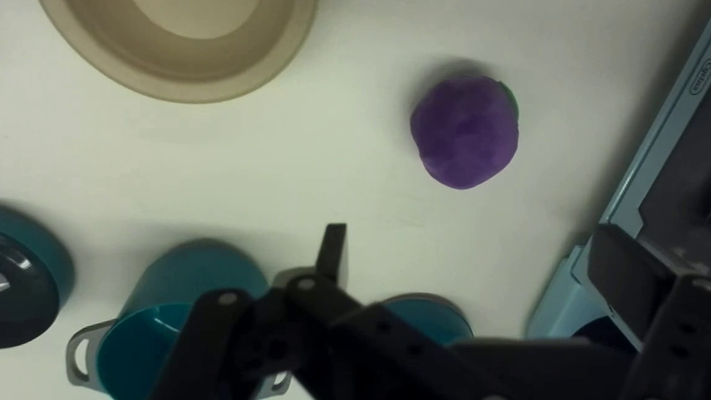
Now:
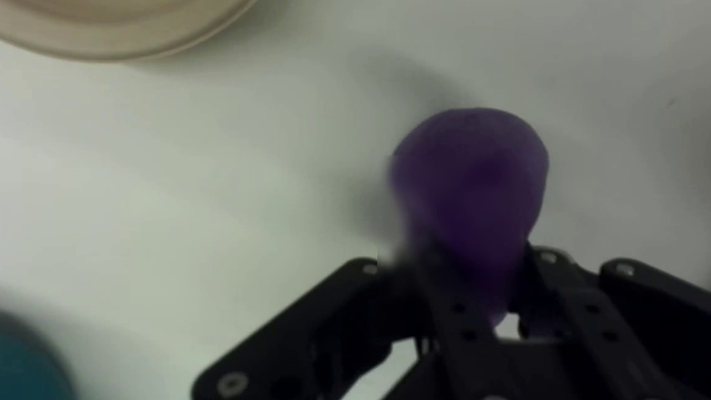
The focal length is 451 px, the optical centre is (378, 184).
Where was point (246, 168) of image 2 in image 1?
[316, 125]
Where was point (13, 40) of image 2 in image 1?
[184, 102]
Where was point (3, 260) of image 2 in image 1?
[196, 210]
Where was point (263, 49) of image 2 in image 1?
[306, 49]
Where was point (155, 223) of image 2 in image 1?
[273, 169]
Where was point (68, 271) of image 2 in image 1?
[233, 208]
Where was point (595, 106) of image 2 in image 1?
[530, 25]
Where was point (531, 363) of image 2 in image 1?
on the gripper
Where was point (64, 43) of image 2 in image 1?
[211, 95]
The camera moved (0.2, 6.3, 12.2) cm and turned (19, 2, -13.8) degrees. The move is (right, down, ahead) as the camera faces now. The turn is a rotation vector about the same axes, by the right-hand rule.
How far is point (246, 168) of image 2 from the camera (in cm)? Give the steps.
Match in image 1: (316, 125)
Lens distortion: small
Without the rotation = (316, 125) rotated by (-19, -2, 13.8) degrees = (297, 259)
Parallax in y = 259 − 168 = 91 px
Pixels from centre = 259 − 184 = 75 px
Depth = (focal length × move down − pixels from centre × move ahead) / parallax = (451 × 6.3 − 75 × 12.2) / 91 = (2841.3 − 915) / 91 = 1926.3 / 91 = 21.2 cm
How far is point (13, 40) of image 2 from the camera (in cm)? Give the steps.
Match in image 1: (184, 102)
Lens distortion: small
Without the rotation = (184, 102) rotated by (-19, -2, 13.8) degrees = (177, 206)
Parallax in y = 206 − 40 = 166 px
Pixels from centre = 206 − 184 = 22 px
Depth = (focal length × move down − pixels from centre × move ahead) / parallax = (451 × 6.3 − 22 × 12.2) / 166 = (2841.3 − 268.4) / 166 = 2572.9 / 166 = 15.5 cm
